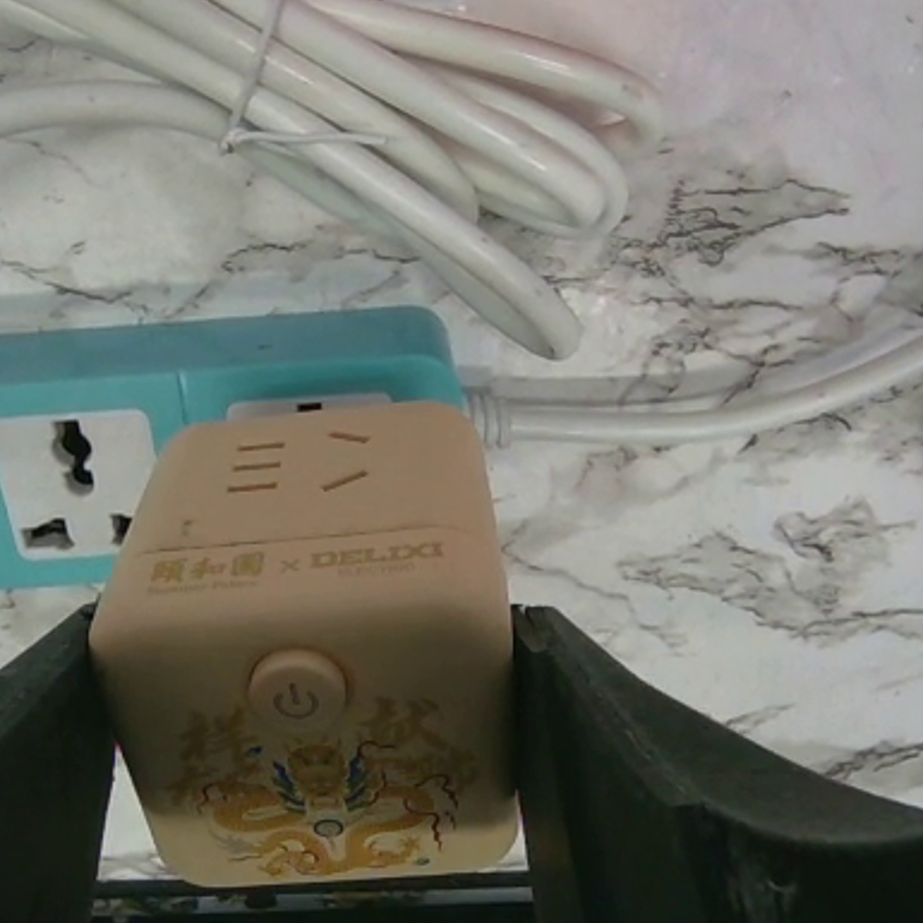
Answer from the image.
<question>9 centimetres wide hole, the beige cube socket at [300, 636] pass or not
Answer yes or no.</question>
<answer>Yes</answer>
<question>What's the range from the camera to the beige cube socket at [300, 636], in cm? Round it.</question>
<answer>The depth is 12 centimetres.</answer>
